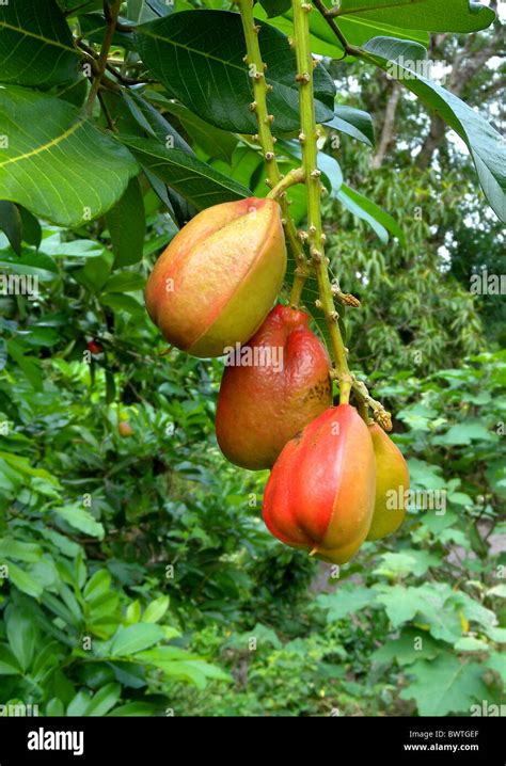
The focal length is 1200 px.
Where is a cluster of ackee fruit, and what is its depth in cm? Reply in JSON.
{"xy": [277, 383], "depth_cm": 56.2}
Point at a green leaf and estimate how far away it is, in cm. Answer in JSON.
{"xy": [227, 70], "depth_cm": 66.5}
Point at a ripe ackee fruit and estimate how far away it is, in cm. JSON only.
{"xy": [271, 389], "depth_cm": 56.2}
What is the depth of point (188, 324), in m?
0.542
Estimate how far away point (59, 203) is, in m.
0.534
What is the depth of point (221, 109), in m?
0.662
